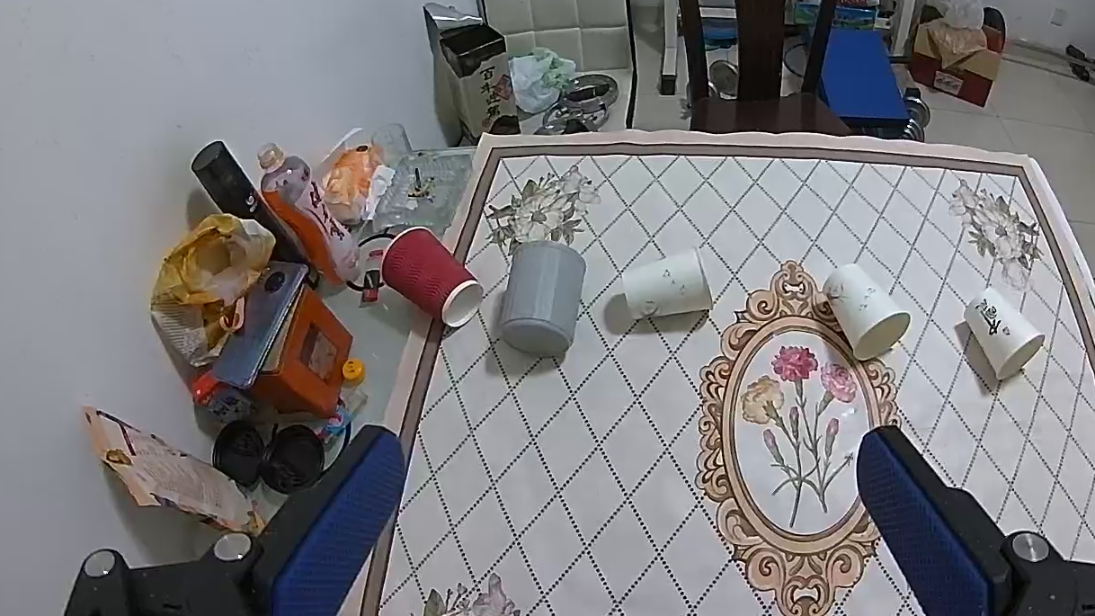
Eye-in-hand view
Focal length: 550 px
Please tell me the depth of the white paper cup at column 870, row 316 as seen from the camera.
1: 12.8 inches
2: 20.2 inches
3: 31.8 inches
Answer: 2
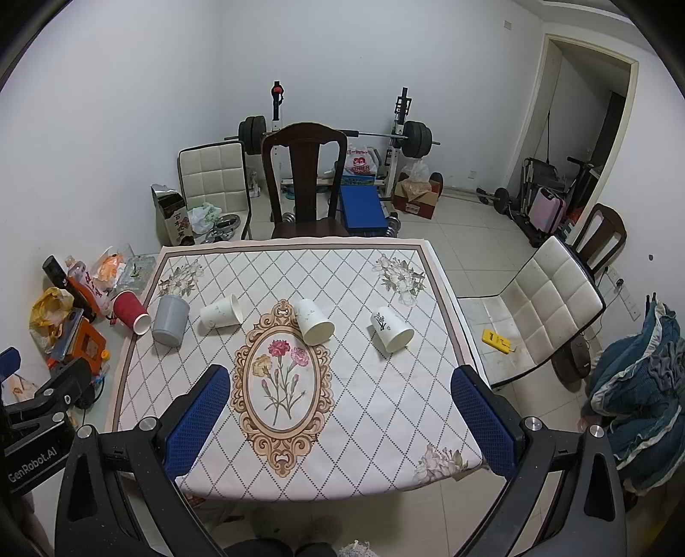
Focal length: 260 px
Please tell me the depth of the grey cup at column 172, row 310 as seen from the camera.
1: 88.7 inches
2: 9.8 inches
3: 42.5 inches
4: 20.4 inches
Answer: 4
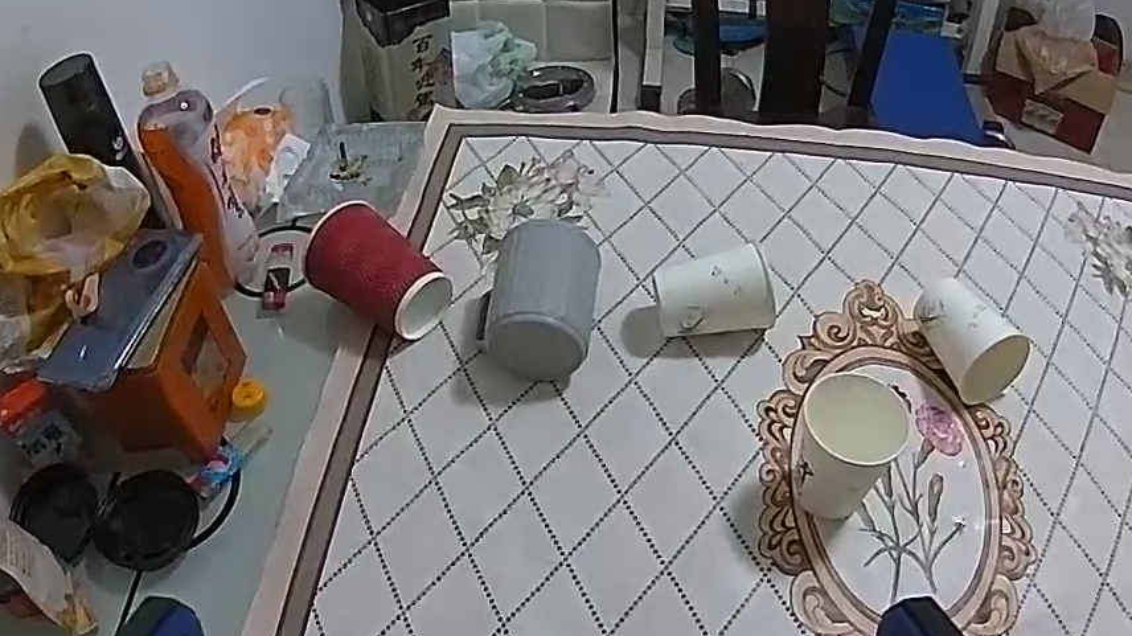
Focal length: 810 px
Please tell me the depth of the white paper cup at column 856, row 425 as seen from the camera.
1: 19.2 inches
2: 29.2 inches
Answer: 1
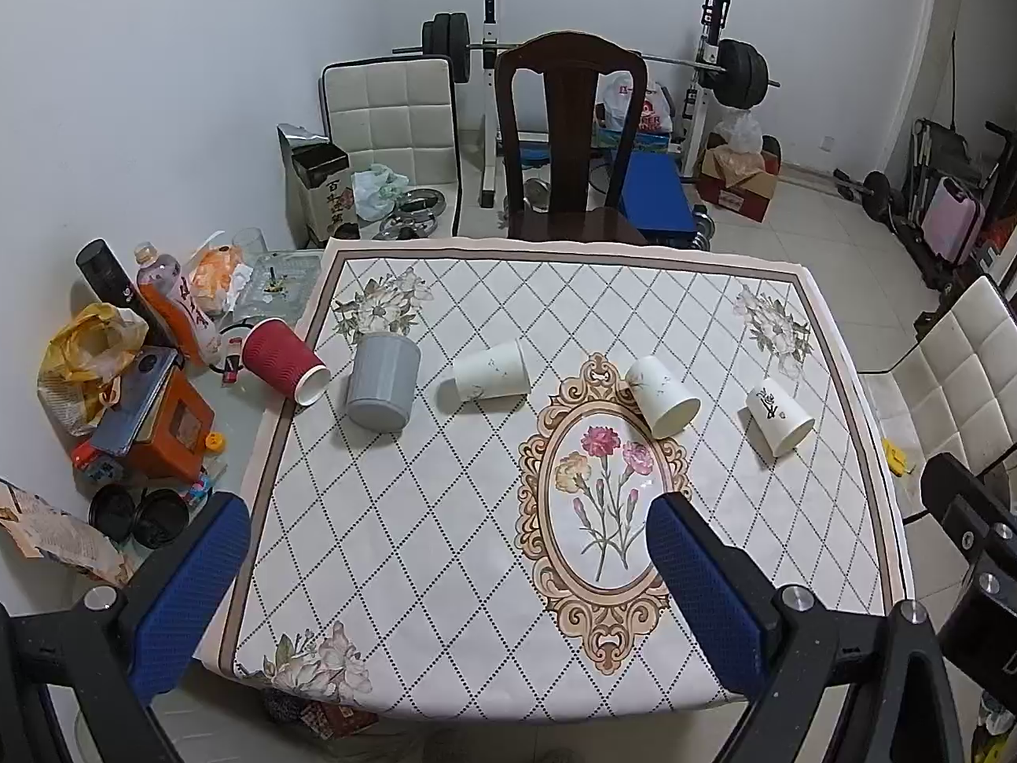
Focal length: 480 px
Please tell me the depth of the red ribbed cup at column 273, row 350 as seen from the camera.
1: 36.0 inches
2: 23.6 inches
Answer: 2
